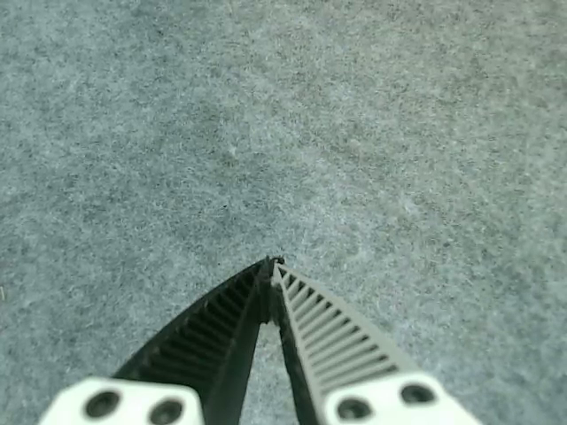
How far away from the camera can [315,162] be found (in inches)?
7.61

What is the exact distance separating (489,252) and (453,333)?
0.133 ft

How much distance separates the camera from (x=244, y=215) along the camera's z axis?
0.19m

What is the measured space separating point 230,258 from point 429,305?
9.0cm

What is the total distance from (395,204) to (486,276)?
0.05 meters

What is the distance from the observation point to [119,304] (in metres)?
0.17

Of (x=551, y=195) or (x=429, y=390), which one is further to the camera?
(x=551, y=195)

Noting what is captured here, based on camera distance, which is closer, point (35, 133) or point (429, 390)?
point (429, 390)

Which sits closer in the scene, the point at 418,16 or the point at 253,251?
the point at 253,251

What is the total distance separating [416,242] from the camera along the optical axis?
18.3 centimetres

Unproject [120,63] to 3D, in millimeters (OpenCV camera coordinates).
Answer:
(-84, -76, 207)

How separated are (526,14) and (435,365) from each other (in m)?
0.19

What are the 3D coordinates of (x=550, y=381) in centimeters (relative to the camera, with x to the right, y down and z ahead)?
(11.3, 7.2, 16.8)

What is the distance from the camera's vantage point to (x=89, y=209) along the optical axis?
186mm

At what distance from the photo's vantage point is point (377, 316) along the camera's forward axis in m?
0.17

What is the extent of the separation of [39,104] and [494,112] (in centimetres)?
22.8

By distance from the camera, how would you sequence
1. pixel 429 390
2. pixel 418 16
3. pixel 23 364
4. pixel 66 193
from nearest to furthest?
1. pixel 429 390
2. pixel 23 364
3. pixel 66 193
4. pixel 418 16

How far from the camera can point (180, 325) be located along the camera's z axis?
3.77 inches

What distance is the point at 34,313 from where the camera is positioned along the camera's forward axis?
173mm

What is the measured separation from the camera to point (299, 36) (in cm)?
21.2

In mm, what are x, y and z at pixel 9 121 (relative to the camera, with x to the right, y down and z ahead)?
(-135, -44, 198)

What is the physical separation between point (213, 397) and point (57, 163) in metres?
0.16

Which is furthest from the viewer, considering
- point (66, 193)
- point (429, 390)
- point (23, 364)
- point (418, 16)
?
point (418, 16)
